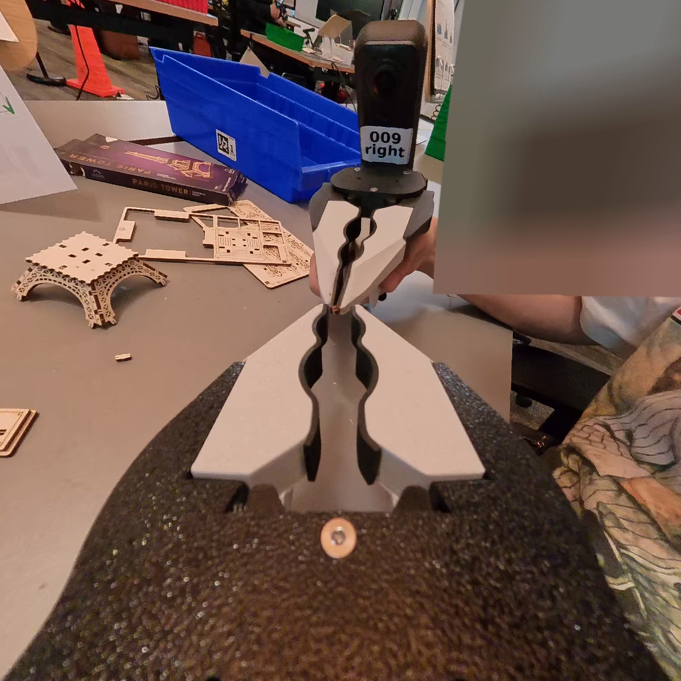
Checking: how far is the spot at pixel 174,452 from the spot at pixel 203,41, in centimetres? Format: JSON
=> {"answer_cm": 562.1}
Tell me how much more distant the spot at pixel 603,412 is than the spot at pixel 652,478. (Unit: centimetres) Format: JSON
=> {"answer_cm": 6.1}
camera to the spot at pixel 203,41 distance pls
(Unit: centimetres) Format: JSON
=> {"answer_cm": 373.7}
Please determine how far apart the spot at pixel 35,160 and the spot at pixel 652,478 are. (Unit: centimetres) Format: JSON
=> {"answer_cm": 54.5}
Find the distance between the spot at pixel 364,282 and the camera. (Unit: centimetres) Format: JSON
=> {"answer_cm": 16.5}
